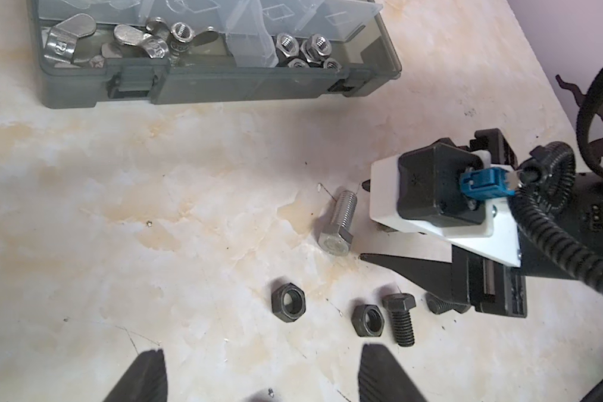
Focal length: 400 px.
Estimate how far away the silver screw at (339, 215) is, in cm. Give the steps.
Actual span ≈ 5.1 cm
Endpoints: (331, 254), (346, 189)
Span in pixels = √((346 - 331)² + (254 - 189)²) = 67 px
Distance = focal length × actual span / span in pixels = 400 × 5.1 / 67 = 30.4 cm
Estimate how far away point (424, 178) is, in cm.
18.1
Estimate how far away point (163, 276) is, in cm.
24.6
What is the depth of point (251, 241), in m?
0.283
